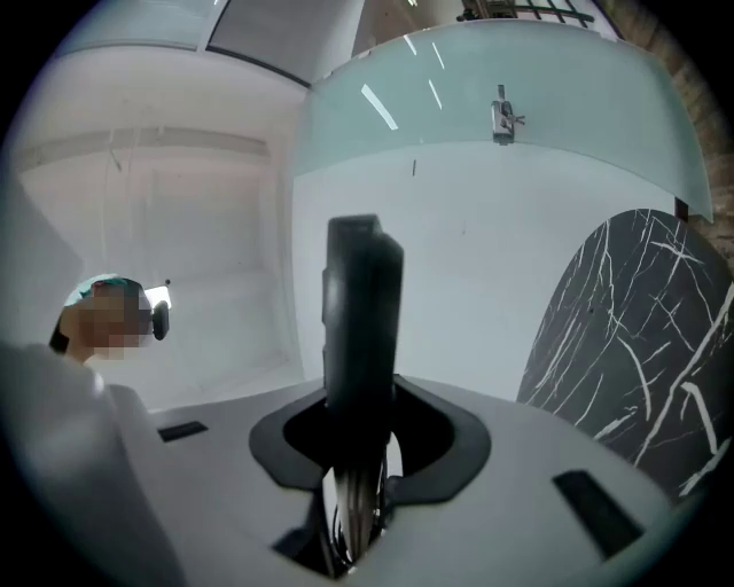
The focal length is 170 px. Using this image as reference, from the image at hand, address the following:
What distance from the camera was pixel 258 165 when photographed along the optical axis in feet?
5.652

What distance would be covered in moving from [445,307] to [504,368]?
16.95 inches

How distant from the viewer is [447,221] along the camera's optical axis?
28.38 inches

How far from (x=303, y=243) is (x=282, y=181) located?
1019 millimetres

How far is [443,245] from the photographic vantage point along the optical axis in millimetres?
761

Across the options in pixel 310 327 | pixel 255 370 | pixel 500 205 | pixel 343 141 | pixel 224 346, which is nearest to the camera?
pixel 500 205

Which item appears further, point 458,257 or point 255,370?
point 255,370

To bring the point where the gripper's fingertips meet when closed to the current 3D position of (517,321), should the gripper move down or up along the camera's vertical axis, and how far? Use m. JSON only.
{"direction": "down", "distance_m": 0.081}

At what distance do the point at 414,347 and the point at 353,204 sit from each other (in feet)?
3.070

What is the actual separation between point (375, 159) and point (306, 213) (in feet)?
2.301

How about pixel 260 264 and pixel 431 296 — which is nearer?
pixel 431 296

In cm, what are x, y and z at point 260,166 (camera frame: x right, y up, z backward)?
(-143.6, 162.5, -175.1)

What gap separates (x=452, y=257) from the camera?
74.8 cm

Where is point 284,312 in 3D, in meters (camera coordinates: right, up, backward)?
(-1.148, -0.284, -2.167)

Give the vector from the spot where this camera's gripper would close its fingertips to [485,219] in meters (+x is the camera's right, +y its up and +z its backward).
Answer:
(0.489, 0.355, -0.516)

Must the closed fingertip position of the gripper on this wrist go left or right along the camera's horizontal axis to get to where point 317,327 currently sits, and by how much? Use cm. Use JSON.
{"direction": "left", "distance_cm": 48.5}

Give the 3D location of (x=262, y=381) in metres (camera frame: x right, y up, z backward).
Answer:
(-1.523, -1.261, -2.033)

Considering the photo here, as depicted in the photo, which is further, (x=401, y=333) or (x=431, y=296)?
(x=401, y=333)

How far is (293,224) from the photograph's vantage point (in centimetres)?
141.7

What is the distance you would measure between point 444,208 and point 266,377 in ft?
9.206

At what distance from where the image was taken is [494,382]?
72.2cm

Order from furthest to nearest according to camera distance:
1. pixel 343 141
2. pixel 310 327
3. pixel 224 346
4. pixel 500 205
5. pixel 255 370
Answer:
1. pixel 255 370
2. pixel 224 346
3. pixel 310 327
4. pixel 343 141
5. pixel 500 205

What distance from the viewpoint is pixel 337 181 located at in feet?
3.345

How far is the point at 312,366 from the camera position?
1.802m

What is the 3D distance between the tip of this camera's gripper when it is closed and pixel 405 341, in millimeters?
950

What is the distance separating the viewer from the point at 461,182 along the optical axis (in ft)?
2.081

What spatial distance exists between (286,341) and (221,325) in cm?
91.1
